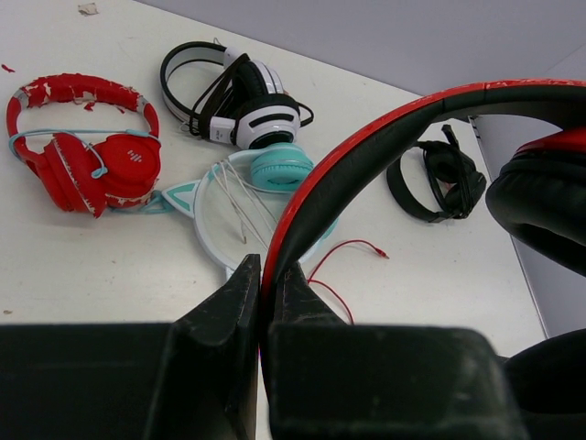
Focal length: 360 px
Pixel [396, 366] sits 0.032 metres from the camera.
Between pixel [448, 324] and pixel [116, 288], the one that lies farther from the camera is pixel [448, 324].
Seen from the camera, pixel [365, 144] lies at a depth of 0.116 metres.
